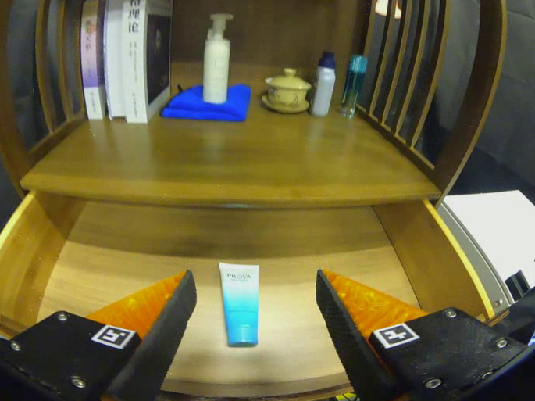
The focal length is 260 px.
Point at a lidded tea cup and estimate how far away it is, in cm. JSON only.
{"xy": [287, 90], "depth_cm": 41.5}
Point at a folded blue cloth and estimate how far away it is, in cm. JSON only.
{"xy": [205, 109], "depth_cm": 39.6}
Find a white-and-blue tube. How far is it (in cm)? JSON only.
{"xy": [240, 302], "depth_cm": 23.4}
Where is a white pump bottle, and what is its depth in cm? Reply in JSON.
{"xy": [216, 60], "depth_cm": 38.7}
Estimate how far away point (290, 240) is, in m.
0.332
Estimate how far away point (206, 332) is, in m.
0.216
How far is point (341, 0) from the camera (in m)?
0.405
